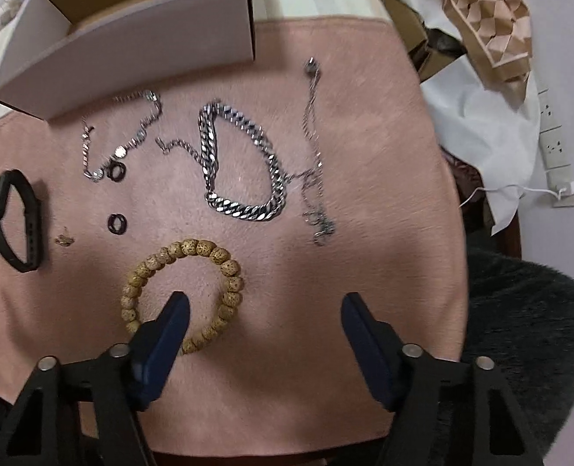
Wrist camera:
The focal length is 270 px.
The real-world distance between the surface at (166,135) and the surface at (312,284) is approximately 129 mm.
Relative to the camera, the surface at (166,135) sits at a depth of 149 mm.
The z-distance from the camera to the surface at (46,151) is 142 mm.
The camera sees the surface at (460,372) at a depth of 67 mm.
